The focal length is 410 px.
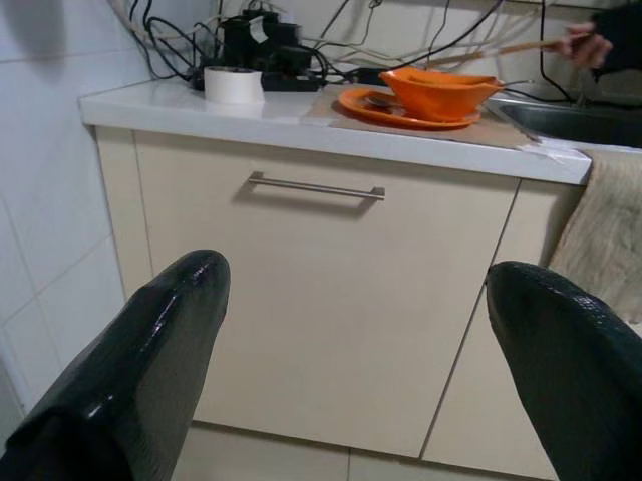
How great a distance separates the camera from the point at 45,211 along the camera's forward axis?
0.55m

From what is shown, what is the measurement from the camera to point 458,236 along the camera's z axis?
0.62 m

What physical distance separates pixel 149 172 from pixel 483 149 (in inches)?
19.50

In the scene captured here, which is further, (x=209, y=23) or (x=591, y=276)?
(x=209, y=23)

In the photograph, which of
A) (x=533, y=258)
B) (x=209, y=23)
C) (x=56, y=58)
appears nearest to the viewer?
(x=56, y=58)

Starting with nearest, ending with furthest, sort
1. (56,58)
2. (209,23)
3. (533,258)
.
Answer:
1. (56,58)
2. (533,258)
3. (209,23)

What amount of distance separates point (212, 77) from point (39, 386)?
1.710 ft

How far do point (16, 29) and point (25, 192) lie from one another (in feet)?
0.62

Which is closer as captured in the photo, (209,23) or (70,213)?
(70,213)

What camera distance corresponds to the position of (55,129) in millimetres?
546

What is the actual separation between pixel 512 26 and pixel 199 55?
2.396ft

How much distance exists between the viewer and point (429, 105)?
60.5 cm

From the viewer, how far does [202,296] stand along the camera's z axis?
8.5 centimetres

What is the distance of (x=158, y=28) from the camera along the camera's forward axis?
2.490ft

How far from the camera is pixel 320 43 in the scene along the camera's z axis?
39.67 inches

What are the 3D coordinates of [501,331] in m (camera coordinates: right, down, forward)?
(0.040, 0.021, 0.093)

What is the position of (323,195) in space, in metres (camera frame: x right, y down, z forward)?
(-0.006, -0.066, 0.619)

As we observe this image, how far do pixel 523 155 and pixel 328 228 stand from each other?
0.963ft

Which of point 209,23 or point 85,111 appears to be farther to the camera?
point 209,23

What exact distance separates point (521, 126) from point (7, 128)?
2.366 ft

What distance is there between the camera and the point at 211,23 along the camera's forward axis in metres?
0.90

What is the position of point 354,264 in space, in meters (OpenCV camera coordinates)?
(0.044, 0.040, 0.673)

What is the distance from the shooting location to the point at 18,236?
0.51 m
